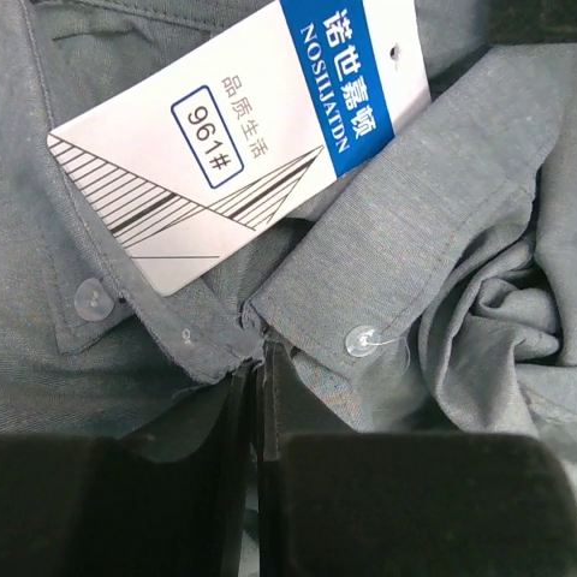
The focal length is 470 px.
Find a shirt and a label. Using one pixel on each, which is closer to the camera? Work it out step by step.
Shirt: at (491, 243), depth ≈ 15.5 cm
Label: at (195, 159), depth ≈ 10.8 cm
Comparison: 10.8 < 15.5
Answer: label
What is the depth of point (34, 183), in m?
0.11
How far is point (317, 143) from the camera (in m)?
0.12
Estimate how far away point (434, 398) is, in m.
0.17
